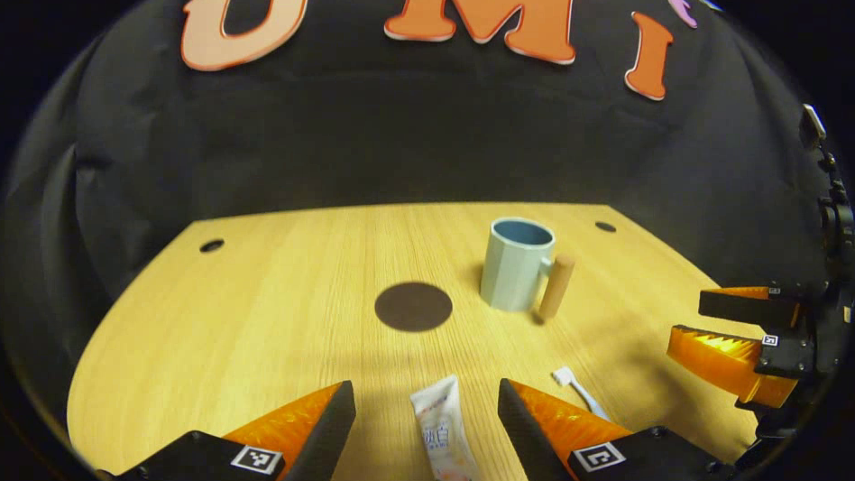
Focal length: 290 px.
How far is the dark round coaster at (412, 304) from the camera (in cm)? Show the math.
Real span: about 8.5 cm
Edge pixels: (375, 306), (452, 306)
Apparent span = 452 - 375 = 77 px
Depth = focal length * real span / apparent span = 290 * 8.5 / 77 = 32.0 cm
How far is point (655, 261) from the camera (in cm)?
42.2
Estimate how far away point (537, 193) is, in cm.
57.3
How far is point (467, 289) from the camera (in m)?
0.345
